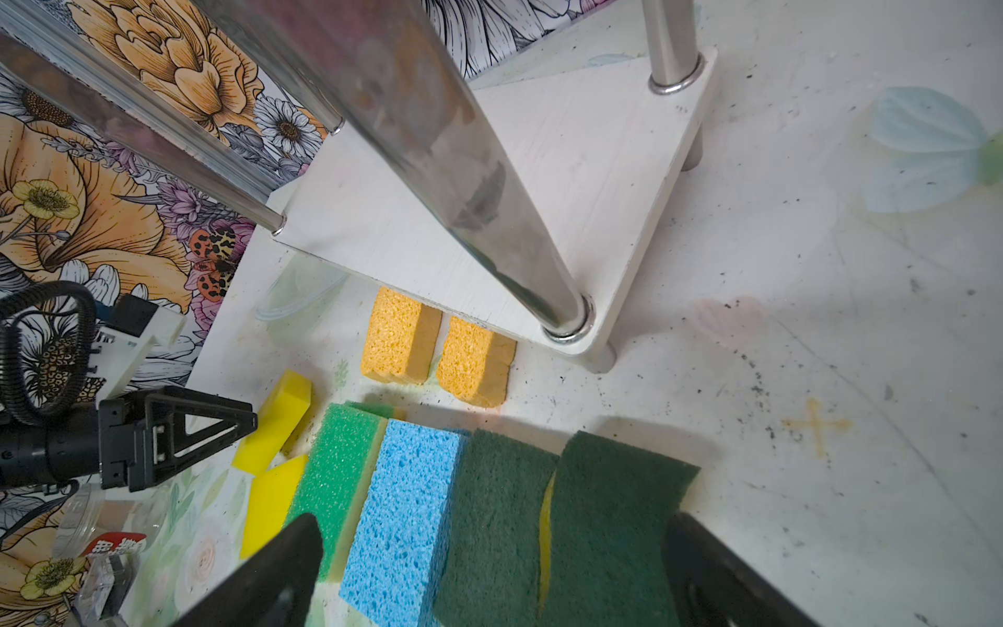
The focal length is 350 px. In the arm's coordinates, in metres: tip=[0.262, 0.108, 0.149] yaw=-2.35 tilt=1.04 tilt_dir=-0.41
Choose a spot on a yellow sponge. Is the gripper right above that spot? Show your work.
Yellow sponge: pixel (283, 408)
Where the gripper would land: (607, 527)
Offset right in the picture ≈ -0.325 m
Offset up in the picture ≈ 0.108 m
Picture right, in the arm's axes = (cos(yaw), sin(yaw)) = (cos(-2.35), sin(-2.35)) = (-0.703, -0.711)
Picture up, in the arm's axes = (-sin(yaw), cos(yaw)) = (0.711, -0.703)
Move = offset right × picture right + offset up × picture up = -0.325 × (-0.703, -0.711) + 0.108 × (0.711, -0.703) = (0.305, 0.155) m
Target = tip + move = (0.262, 0.108) + (0.305, 0.155) = (0.567, 0.263) m
Length of the move = √(0.305² + 0.155²) = 0.342 m
Lined up (within 0.02 m)? 0.342 ≥ 0.02, so no
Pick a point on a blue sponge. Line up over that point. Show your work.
Blue sponge: pixel (402, 534)
Where the gripper would land: (607, 527)
Offset right in the picture ≈ -0.140 m
Offset up in the picture ≈ -0.003 m
Picture right, in the arm's axes = (cos(yaw), sin(yaw)) = (cos(-2.35), sin(-2.35)) = (-0.703, -0.711)
Picture up, in the arm's axes = (-sin(yaw), cos(yaw)) = (0.711, -0.703)
Move = offset right × picture right + offset up × picture up = -0.140 × (-0.703, -0.711) + (-0.003) × (0.711, -0.703) = (0.096, 0.102) m
Target = tip + move = (0.262, 0.108) + (0.096, 0.102) = (0.358, 0.210) m
Length of the move = √(0.096² + 0.102²) = 0.140 m
Lined up already (within 0.02 m)? 0.140 ≥ 0.02, so no
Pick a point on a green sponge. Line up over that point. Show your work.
Green sponge: pixel (489, 584)
Where the gripper would land: (607, 527)
Offset right in the picture ≈ -0.074 m
Offset up in the picture ≈ -0.027 m
Picture right, in the arm's axes = (cos(yaw), sin(yaw)) = (cos(-2.35), sin(-2.35)) = (-0.703, -0.711)
Picture up, in the arm's axes = (-sin(yaw), cos(yaw)) = (0.711, -0.703)
Move = offset right × picture right + offset up × picture up = -0.074 × (-0.703, -0.711) + (-0.027) × (0.711, -0.703) = (0.033, 0.072) m
Target = tip + move = (0.262, 0.108) + (0.033, 0.072) = (0.295, 0.180) m
Length of the move = √(0.033² + 0.072²) = 0.079 m
Lined up already (within 0.02 m)? 0.079 ≥ 0.02, so no
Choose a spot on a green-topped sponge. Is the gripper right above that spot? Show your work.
Green-topped sponge: pixel (332, 488)
Where the gripper would land: (607, 527)
Offset right in the picture ≈ -0.211 m
Offset up in the picture ≈ 0.027 m
Picture right, in the arm's axes = (cos(yaw), sin(yaw)) = (cos(-2.35), sin(-2.35)) = (-0.703, -0.711)
Picture up, in the arm's axes = (-sin(yaw), cos(yaw)) = (0.711, -0.703)
Move = offset right × picture right + offset up × picture up = -0.211 × (-0.703, -0.711) + 0.027 × (0.711, -0.703) = (0.168, 0.131) m
Target = tip + move = (0.262, 0.108) + (0.168, 0.131) = (0.430, 0.239) m
Length of the move = √(0.168² + 0.131²) = 0.213 m
Lined up (within 0.02 m)? 0.213 ≥ 0.02, so no
